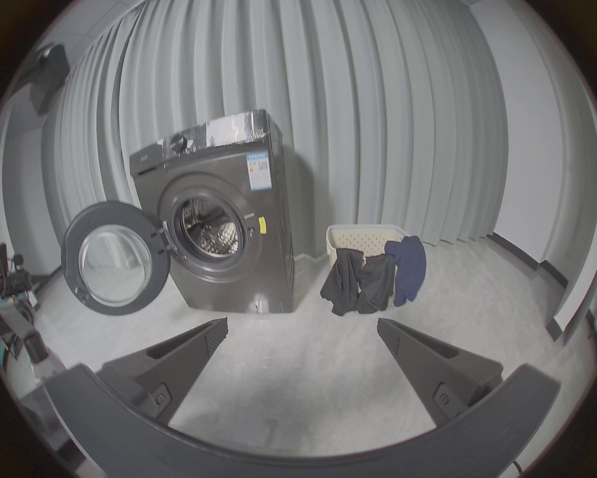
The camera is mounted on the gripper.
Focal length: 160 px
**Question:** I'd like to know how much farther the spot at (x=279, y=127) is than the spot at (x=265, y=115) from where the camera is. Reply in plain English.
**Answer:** The front-to-back separation from the spot at (x=265, y=115) back to the spot at (x=279, y=127) is 40.0 centimetres.

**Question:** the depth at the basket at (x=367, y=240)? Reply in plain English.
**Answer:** In this image, the depth of the basket at (x=367, y=240) is roughly 82.6 centimetres.

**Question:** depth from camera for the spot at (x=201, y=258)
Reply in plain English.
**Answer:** The picture puts the spot at (x=201, y=258) at a depth of 64.1 centimetres.

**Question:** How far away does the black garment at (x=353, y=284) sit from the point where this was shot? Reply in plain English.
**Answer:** In camera coordinates, the black garment at (x=353, y=284) has a depth of 61.7 centimetres.

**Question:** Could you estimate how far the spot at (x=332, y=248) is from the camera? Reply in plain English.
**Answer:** The distance between the lens and the spot at (x=332, y=248) is 63.1 centimetres.

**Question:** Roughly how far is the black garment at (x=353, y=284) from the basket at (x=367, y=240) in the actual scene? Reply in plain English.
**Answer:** The distance separating the black garment at (x=353, y=284) and the basket at (x=367, y=240) is roughly 31.0 centimetres.

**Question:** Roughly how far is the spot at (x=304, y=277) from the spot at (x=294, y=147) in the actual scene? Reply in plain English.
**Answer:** Measured point to point, the spot at (x=304, y=277) and the spot at (x=294, y=147) are 80.3 centimetres apart.

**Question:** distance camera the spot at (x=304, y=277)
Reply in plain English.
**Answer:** Seen from the camera, the spot at (x=304, y=277) lies at a depth of 100.8 centimetres.

